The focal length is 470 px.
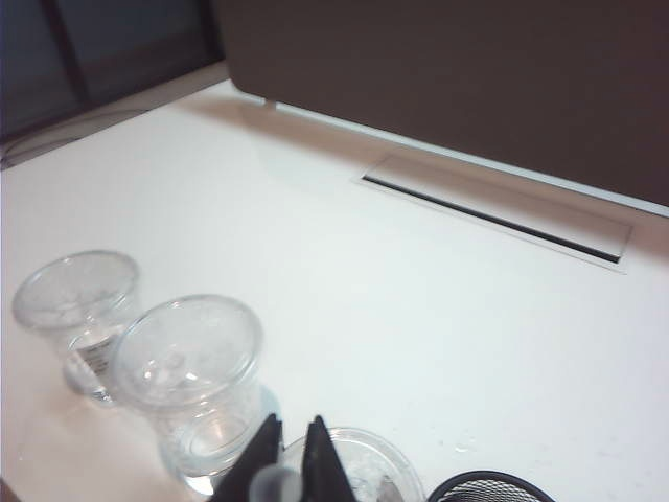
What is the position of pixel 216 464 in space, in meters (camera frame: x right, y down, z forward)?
(-0.086, 0.149, 0.332)

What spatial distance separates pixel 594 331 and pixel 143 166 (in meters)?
0.712

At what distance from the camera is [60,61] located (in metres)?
2.165

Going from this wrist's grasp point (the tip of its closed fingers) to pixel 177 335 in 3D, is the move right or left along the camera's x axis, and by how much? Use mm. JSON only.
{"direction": "left", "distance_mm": 99}

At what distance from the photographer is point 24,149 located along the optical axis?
2.053 meters

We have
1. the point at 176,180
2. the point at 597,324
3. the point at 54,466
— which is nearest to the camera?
the point at 54,466

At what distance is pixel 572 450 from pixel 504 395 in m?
0.068

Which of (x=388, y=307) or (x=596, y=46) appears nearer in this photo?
(x=388, y=307)

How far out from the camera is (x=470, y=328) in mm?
504

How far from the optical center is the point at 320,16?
785mm

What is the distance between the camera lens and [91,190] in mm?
751

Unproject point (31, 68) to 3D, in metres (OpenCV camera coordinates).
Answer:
(-1.360, -0.797, 2.096)

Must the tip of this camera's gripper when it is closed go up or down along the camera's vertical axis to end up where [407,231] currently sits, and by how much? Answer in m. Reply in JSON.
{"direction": "up", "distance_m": 0.061}

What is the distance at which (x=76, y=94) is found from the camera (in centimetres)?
227.0

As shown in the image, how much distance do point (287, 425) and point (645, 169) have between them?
1.853ft

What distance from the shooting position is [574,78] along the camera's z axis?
61.6cm

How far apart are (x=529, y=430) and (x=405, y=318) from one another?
163mm

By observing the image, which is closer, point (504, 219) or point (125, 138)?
point (504, 219)

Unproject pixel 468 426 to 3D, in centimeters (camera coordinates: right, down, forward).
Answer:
(11.2, 15.4, 41.6)

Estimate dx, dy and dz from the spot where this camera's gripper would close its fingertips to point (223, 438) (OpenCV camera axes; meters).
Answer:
(-0.068, 0.087, 0.218)

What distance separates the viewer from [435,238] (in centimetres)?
62.9

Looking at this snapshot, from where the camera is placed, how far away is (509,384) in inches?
17.69

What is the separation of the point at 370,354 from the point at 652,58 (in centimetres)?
47.1

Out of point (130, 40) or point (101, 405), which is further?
point (130, 40)

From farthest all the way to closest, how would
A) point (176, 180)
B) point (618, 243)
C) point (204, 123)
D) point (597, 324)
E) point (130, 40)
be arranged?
1. point (130, 40)
2. point (204, 123)
3. point (176, 180)
4. point (618, 243)
5. point (597, 324)

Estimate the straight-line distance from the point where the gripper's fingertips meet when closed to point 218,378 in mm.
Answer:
204

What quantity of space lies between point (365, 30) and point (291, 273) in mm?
422
